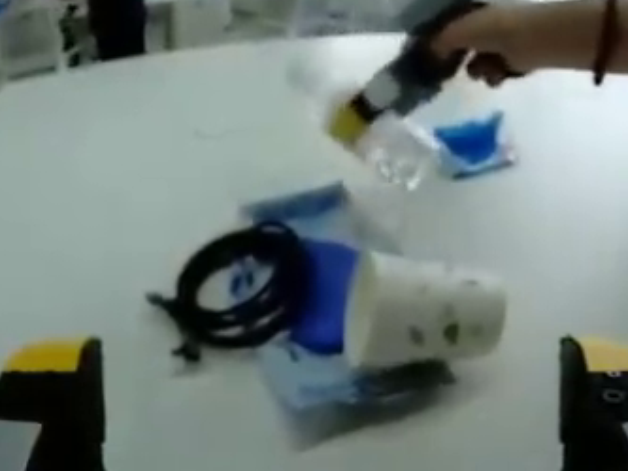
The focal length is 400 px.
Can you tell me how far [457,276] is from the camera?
22.0 cm

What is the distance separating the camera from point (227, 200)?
0.39 m

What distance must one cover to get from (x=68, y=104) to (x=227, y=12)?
2.62m

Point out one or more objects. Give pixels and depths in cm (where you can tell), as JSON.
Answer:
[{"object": "white oval tabletop", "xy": [85, 183], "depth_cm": 41.0}, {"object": "flat blue packet", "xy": [321, 296], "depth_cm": 28.3}, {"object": "crumpled blue plastic bag", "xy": [470, 138], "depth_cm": 47.0}, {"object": "bottle", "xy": [387, 149], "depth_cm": 34.2}, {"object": "coiled black cable", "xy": [244, 281]}]

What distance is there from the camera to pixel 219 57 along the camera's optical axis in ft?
2.89

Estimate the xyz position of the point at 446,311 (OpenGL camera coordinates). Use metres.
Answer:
(0.069, -0.042, -0.204)

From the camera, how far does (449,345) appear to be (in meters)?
0.21

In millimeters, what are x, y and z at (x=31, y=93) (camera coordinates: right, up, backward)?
(-644, 288, -695)

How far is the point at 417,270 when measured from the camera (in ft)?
0.70

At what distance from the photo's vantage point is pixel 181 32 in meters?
2.69

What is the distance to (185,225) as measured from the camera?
1.184 feet

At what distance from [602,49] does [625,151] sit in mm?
508

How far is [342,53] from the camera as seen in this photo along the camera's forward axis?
3.092 feet

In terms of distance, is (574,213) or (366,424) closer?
(366,424)

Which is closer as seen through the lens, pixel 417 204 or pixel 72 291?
pixel 72 291

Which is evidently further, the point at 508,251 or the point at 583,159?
the point at 583,159

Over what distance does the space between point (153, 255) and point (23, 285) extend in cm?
12.6

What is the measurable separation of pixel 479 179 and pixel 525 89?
509 mm
